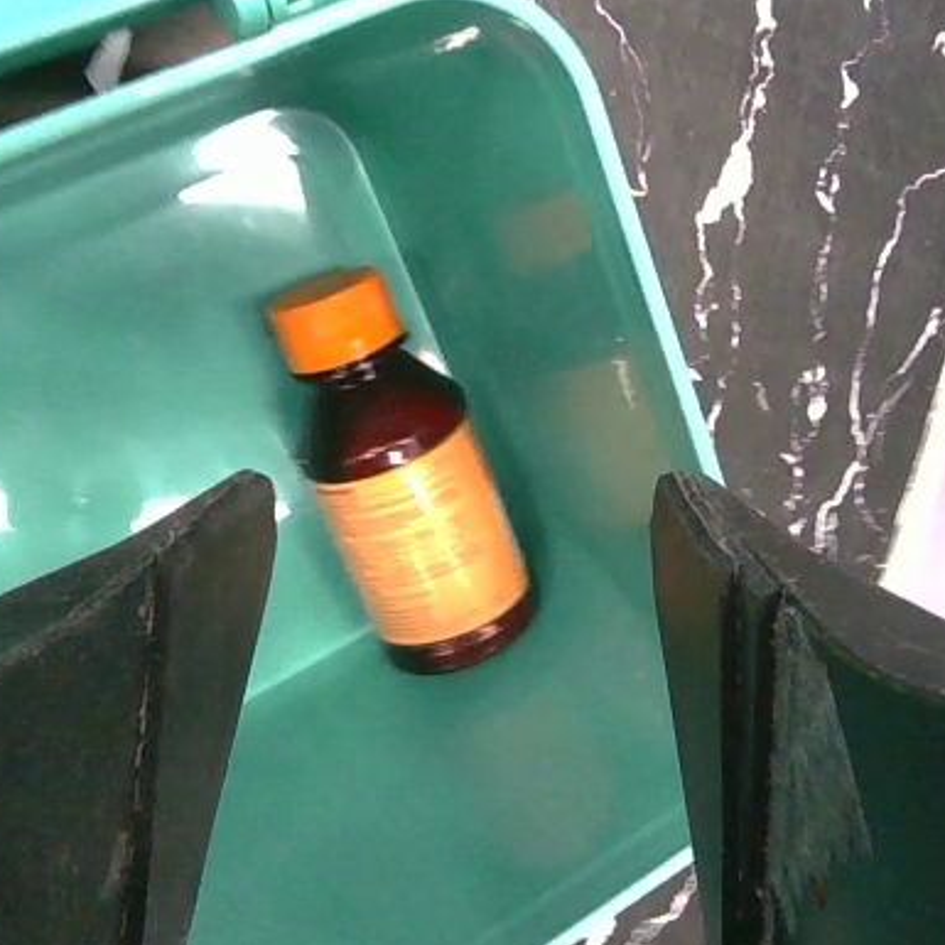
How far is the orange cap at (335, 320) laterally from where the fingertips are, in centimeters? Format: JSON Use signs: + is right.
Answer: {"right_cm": -3.1}
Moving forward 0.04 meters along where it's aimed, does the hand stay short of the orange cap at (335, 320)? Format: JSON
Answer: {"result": true}
